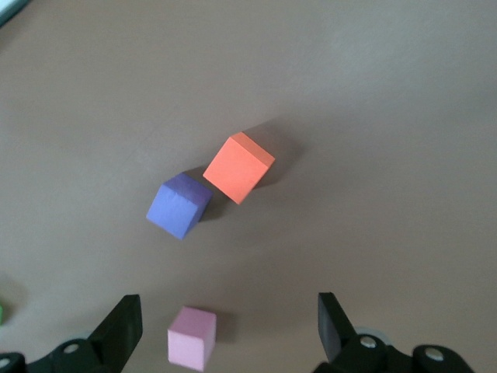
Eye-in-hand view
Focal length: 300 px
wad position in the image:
Not in frame.
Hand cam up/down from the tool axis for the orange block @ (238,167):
up
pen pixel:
Not in view.
